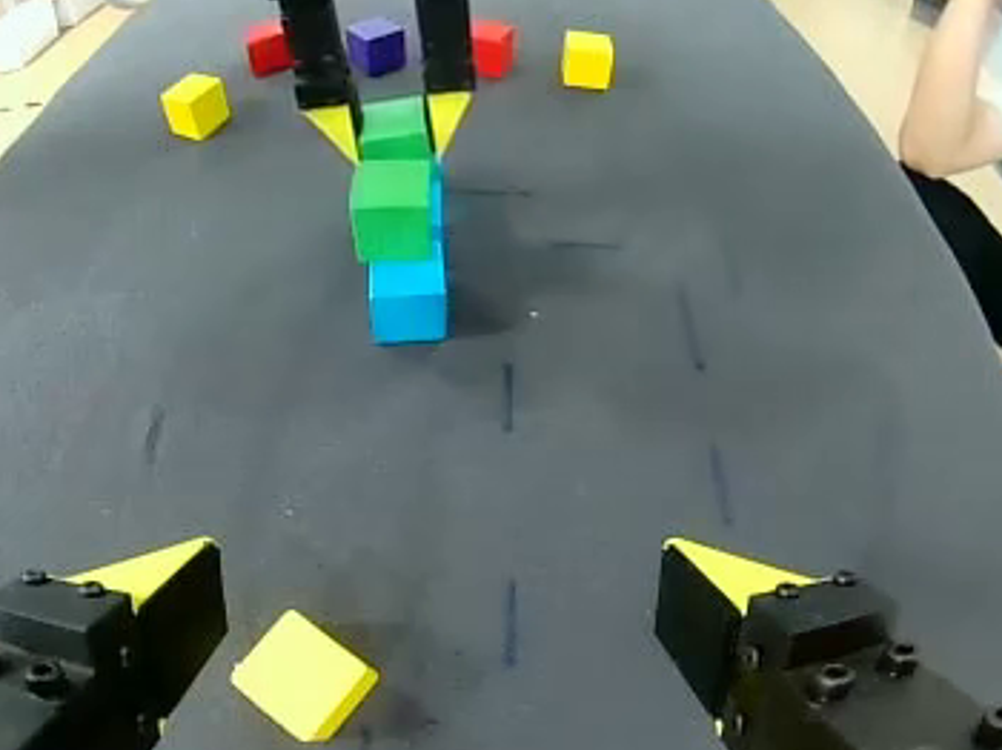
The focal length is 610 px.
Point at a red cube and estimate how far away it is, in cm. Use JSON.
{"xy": [490, 35], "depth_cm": 36.8}
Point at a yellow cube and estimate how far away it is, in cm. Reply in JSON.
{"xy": [293, 674], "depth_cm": 14.7}
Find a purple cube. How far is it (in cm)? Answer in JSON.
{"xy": [376, 41], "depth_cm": 36.7}
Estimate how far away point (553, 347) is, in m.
0.253
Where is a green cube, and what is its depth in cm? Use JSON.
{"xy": [390, 198], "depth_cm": 22.0}
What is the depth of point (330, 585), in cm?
19.3
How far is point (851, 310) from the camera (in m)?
0.267
